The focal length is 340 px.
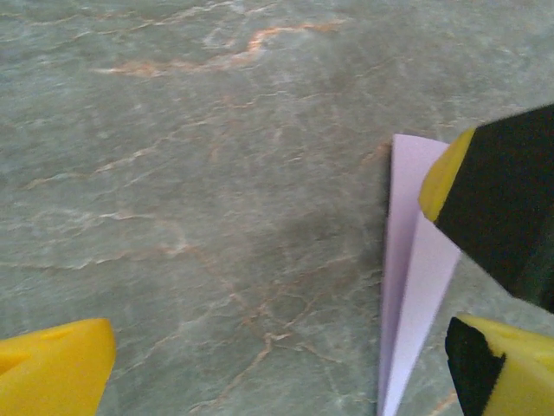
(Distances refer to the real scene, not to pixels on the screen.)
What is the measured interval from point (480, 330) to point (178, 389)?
5.24 inches

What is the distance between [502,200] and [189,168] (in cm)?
14.3

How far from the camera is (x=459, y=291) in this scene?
238 mm

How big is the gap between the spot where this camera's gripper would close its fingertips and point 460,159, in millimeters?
81

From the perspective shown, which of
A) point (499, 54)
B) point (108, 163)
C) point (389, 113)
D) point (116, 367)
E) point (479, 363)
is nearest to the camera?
point (479, 363)

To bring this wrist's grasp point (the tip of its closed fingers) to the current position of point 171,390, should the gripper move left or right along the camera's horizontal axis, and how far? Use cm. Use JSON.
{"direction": "left", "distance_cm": 4.8}

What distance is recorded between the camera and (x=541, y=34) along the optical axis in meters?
0.378

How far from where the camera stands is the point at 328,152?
22.3cm

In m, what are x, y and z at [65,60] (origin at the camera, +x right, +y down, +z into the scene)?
(-0.107, -0.076, 0.174)

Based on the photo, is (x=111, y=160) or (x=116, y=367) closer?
(x=116, y=367)

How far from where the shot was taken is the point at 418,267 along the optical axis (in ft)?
0.741

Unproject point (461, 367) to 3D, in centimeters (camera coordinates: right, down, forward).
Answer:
(4.8, 4.0, 8.5)

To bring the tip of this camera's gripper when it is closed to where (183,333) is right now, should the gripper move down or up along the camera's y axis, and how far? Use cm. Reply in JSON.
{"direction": "down", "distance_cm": 2.5}

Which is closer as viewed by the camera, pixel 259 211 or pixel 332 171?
pixel 259 211

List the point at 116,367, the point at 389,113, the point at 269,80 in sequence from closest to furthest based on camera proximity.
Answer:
1. the point at 116,367
2. the point at 269,80
3. the point at 389,113

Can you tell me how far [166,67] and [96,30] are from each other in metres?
0.040

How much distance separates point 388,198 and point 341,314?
8.6 centimetres

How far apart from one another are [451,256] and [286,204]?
12.7 cm

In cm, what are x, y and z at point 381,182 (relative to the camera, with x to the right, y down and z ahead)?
(7.5, -1.8, 23.5)

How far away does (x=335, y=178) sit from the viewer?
220 mm

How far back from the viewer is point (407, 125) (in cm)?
25.9

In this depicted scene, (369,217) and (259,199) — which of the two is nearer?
(259,199)

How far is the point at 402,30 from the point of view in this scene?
28.6cm

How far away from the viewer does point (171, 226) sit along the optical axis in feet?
0.570

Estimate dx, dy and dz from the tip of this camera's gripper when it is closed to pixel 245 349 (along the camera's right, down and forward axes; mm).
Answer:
(-15, 37, 79)

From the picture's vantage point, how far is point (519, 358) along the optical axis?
6.6cm

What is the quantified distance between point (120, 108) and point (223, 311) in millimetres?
119
